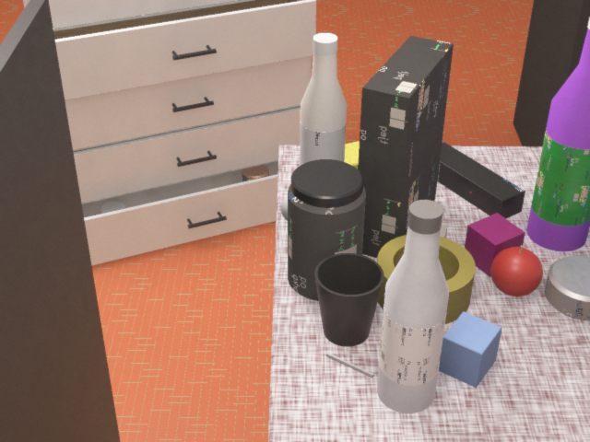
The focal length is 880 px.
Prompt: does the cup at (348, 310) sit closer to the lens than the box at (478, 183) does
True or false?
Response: True.

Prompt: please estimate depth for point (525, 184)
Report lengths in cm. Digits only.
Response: 124.2

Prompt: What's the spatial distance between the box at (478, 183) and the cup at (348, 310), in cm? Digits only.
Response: 34.4

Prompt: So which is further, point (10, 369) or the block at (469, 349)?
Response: point (10, 369)

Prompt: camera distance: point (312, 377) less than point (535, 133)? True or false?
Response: True.

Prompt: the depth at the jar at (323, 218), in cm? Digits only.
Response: 95.9

